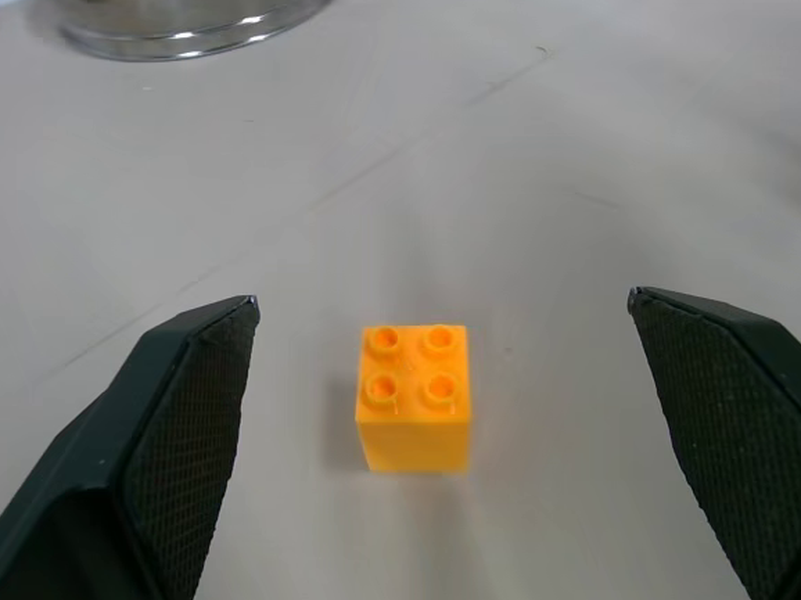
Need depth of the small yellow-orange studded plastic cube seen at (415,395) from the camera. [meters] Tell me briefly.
Roughly 0.147 m.
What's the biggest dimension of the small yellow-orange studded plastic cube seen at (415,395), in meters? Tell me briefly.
around 0.045 m
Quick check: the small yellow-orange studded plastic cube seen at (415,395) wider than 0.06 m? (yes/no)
No.
